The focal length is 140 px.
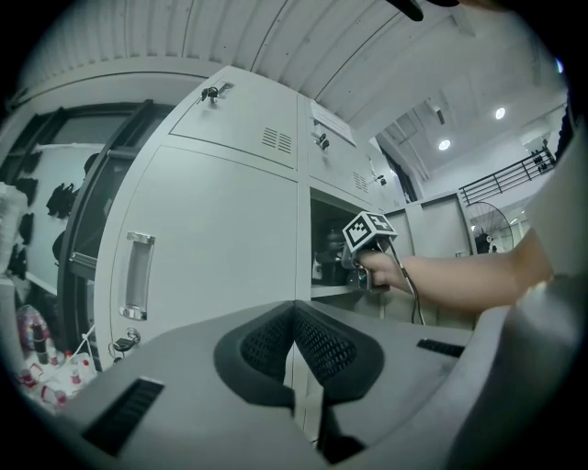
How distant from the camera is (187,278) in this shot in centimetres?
14.8

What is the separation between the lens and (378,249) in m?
0.271

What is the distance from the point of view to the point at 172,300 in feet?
0.428

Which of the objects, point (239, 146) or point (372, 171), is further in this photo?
point (372, 171)

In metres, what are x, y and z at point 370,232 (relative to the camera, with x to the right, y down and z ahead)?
(0.143, -0.002, 0.241)

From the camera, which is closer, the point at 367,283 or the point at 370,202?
the point at 367,283

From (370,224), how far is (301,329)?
226mm

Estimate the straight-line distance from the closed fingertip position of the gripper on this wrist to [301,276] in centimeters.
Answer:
12.1

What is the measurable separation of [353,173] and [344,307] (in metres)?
0.460

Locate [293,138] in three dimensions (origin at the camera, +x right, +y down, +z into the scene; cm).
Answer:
(-0.2, -24.4, 31.3)

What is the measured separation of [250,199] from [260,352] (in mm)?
204

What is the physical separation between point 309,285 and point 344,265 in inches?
4.00

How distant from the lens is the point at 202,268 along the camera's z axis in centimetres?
16.0

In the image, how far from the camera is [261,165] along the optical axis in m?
0.244

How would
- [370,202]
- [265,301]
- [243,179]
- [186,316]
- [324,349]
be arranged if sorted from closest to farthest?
1. [324,349]
2. [186,316]
3. [265,301]
4. [243,179]
5. [370,202]

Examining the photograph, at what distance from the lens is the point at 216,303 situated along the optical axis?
0.516ft

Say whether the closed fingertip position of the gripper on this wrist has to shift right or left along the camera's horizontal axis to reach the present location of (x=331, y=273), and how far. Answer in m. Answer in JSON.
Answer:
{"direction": "right", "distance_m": 0.089}

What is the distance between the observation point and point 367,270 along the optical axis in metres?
0.262

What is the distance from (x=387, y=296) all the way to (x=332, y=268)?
0.193m

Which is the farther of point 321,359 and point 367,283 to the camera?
point 367,283

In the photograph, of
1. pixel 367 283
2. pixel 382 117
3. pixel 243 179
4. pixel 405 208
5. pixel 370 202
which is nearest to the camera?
pixel 243 179

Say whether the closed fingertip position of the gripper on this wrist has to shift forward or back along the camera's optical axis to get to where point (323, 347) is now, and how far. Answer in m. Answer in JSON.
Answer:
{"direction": "back", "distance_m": 0.039}

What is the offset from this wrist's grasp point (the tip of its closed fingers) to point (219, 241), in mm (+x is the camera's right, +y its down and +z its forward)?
(-112, -42, 69)

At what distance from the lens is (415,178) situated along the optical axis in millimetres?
4617

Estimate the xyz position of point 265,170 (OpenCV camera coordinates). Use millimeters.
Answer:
(-53, -121, 247)

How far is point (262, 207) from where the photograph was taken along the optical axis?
0.737ft

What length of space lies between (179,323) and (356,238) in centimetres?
32.3
